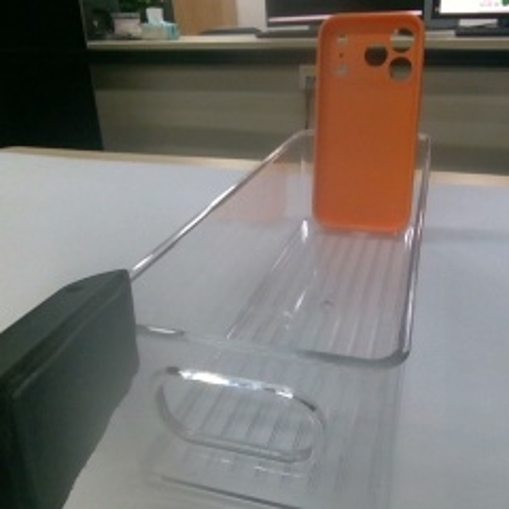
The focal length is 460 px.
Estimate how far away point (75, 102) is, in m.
1.34
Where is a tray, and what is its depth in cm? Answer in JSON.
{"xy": [236, 202], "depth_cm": 24.2}
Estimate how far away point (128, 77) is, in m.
1.62
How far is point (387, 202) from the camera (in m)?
0.35
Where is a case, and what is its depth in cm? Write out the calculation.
Location: (370, 119)
Edge pixels: (314, 121), (418, 121)
Size in the image = 418 - 314 = 104 px
Actual size ≈ 7.6 cm
Distance = focal length · actual size / size in the image = 460 · 7.6 / 104 = 33.6 cm
